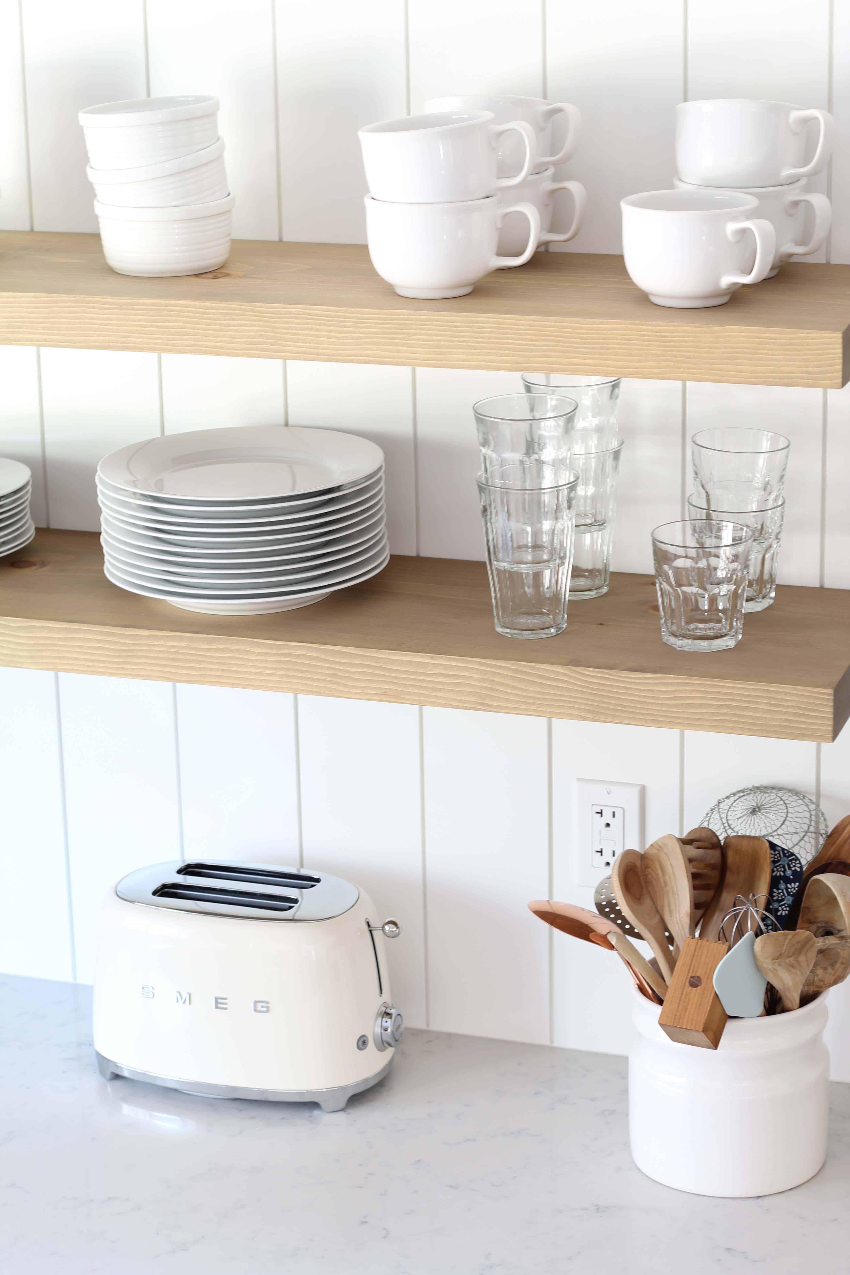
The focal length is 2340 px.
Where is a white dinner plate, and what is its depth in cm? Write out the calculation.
Pixel: (241, 463)
Opposite edges: (98, 468), (381, 455)
Size in the image = sqrt((381 - 98)^2 + (468 - 455)^2) = 283 px
True size ≈ 26.6 cm
Distance = focal length * true size / size in the image = 2340 * 26.6 / 283 = 219.9 cm
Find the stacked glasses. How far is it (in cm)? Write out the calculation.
Pixel: (526, 508)
Opposite edges: (526, 393), (532, 635)
Size in the image = sqrt((532 - 526)^2 + (635 - 393)^2) = 242 px
True size ≈ 21.3 cm
Distance = focal length * true size / size in the image = 2340 * 21.3 / 242 = 206.0 cm
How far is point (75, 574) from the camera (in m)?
2.255
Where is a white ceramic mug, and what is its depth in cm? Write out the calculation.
Pixel: (440, 157)
Opposite edges: (363, 163), (534, 149)
Size in the image = sqrt((534 - 363)^2 + (163 - 149)^2) = 172 px
True size ≈ 14.1 cm
Distance = focal length * true size / size in the image = 2340 * 14.1 / 172 = 191.8 cm
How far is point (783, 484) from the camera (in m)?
2.144
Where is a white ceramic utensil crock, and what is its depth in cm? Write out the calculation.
Pixel: (730, 1104)
Opposite edges: (629, 1117), (827, 1089)
Size in the image = sqrt((827 - 629)^2 + (1117 - 1089)^2) = 200 px
True size ≈ 18.3 cm
Distance = focal length * true size / size in the image = 2340 * 18.3 / 200 = 214.1 cm
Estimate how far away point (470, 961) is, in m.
2.409
